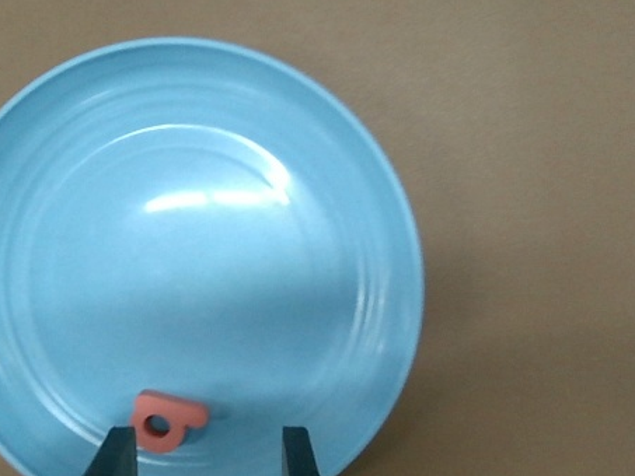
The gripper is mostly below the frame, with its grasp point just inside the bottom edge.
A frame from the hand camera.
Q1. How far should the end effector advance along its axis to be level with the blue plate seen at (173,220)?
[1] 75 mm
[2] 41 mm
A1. [1] 75 mm

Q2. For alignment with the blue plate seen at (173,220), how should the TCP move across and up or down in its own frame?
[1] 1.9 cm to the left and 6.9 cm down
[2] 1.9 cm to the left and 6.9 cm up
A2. [2] 1.9 cm to the left and 6.9 cm up

